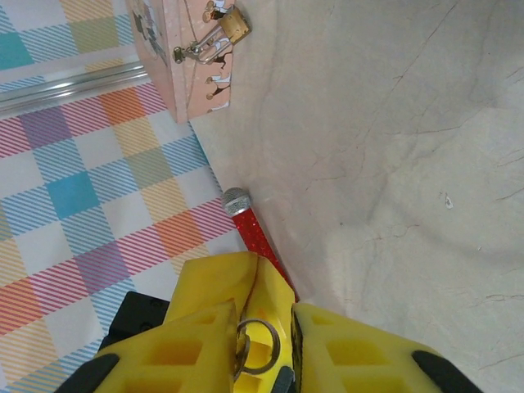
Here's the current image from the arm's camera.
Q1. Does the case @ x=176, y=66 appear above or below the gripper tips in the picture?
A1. Above.

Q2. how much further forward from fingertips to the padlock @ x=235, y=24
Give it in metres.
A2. 0.335 metres.

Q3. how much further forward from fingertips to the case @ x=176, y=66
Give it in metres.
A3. 0.352 metres.

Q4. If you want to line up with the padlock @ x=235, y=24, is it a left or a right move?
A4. Left.

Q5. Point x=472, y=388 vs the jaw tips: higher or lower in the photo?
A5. Lower.

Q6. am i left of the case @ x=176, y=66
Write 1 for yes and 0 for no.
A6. 0

